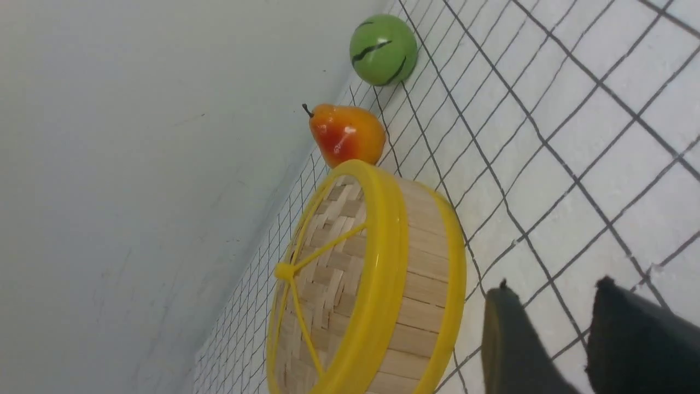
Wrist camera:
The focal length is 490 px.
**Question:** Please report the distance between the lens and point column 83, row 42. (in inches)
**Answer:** 25.4 in

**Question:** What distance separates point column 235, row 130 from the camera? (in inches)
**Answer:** 29.5 in

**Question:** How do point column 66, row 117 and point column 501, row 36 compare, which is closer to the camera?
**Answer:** Point column 501, row 36

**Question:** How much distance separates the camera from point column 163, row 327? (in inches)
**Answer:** 35.3 in

